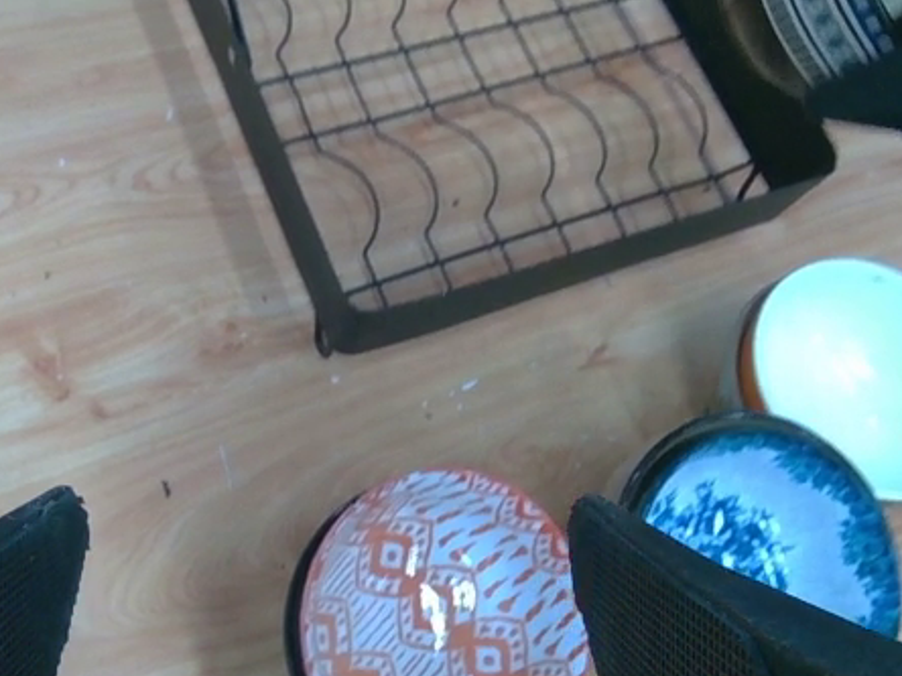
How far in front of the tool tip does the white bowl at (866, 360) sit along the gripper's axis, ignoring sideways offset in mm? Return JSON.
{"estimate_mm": 218}
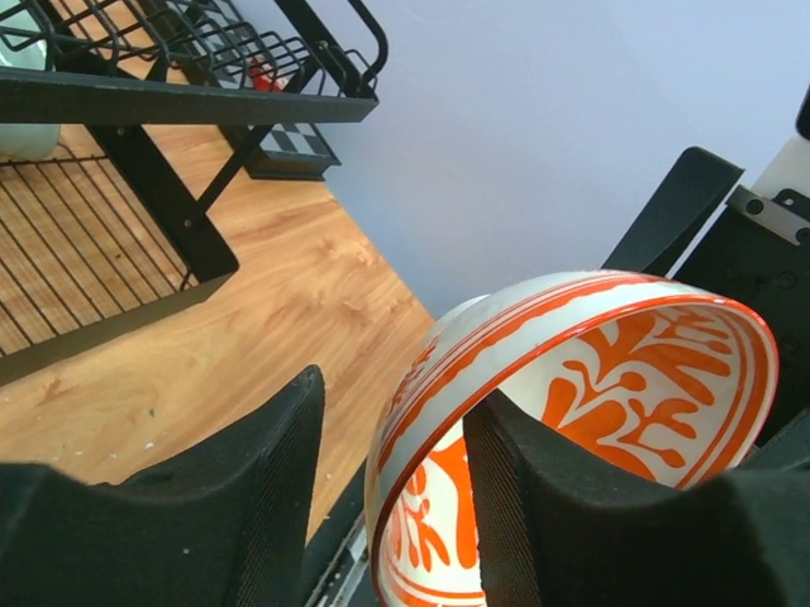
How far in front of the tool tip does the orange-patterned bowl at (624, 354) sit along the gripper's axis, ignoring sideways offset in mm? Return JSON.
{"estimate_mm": 13}
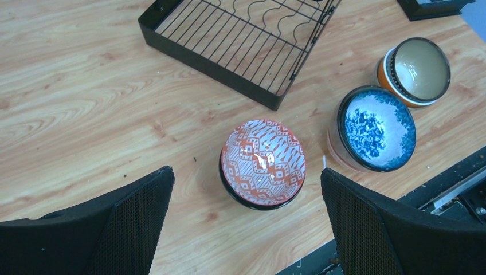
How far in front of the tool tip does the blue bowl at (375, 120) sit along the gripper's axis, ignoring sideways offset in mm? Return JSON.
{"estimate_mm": 203}
